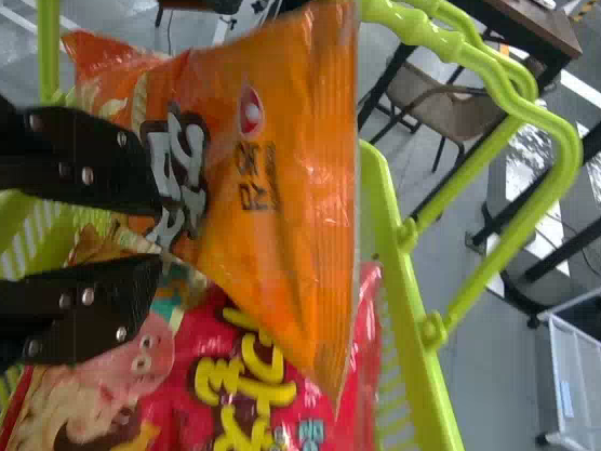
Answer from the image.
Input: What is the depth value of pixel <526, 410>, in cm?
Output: approximately 147.0 centimeters
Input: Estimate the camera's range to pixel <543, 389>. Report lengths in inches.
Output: approximately 61.5 inches
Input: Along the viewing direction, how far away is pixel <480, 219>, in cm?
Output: approximately 210.4 centimeters
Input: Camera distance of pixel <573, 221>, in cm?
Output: approximately 248.0 centimeters
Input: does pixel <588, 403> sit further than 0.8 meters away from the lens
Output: yep
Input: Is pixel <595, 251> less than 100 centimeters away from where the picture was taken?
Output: nope
